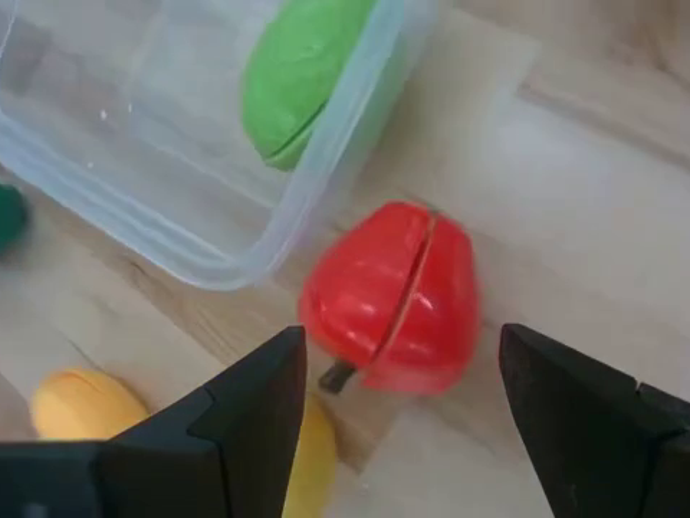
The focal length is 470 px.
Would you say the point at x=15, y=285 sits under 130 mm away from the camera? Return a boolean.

False

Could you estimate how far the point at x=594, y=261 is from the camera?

159 mm.

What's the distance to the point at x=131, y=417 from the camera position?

204 mm.

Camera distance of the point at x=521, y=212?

168 mm.

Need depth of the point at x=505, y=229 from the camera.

170 mm.

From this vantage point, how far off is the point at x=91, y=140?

243 mm.

